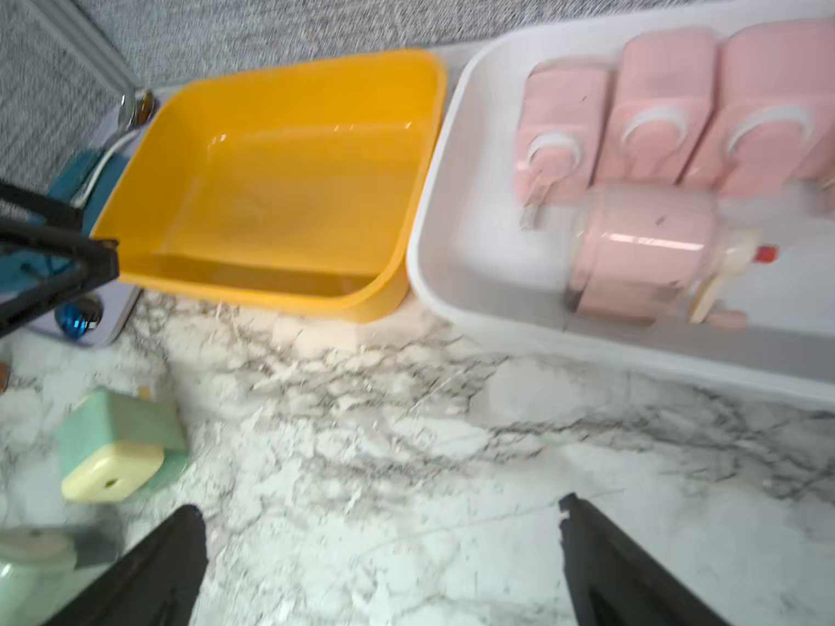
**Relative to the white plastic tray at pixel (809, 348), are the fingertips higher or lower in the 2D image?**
Lower

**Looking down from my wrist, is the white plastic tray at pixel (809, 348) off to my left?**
No

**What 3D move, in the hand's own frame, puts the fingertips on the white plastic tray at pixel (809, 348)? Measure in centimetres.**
Right by 26.0 cm, then down by 2.7 cm, then forward by 13.3 cm

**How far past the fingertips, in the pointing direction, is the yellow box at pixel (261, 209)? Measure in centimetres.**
38.4 cm

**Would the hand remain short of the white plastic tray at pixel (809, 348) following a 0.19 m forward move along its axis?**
No

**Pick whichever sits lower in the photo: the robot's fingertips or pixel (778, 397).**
The robot's fingertips

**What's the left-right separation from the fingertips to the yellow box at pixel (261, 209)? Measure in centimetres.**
Left by 14.7 cm

